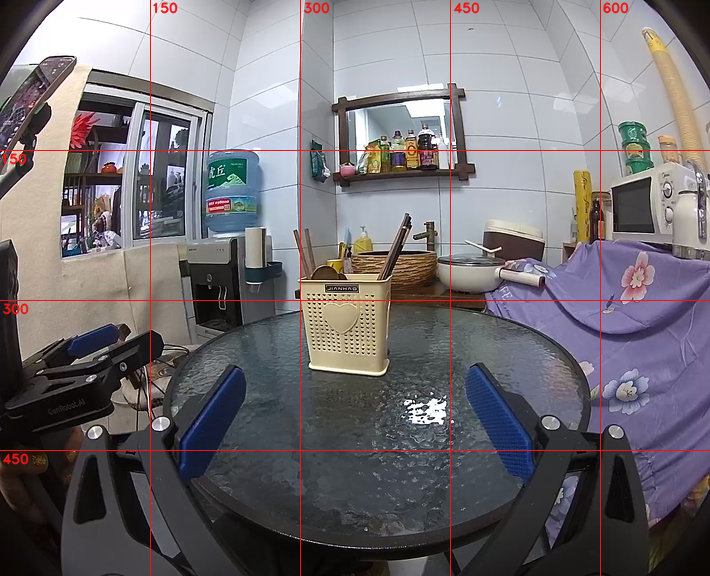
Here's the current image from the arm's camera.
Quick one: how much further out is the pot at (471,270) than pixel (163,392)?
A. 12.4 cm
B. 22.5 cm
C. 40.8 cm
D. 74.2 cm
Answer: C
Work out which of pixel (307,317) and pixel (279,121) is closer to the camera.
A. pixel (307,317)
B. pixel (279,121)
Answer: A
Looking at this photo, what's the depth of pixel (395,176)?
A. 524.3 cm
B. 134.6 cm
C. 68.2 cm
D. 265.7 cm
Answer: B
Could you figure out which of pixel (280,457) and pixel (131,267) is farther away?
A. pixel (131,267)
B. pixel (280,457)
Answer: A
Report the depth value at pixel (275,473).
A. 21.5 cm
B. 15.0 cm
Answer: A
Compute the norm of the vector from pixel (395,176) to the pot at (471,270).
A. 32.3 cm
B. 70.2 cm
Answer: B
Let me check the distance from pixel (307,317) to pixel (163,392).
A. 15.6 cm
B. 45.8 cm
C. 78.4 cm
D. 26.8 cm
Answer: B
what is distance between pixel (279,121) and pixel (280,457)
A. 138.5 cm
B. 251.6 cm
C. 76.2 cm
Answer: A
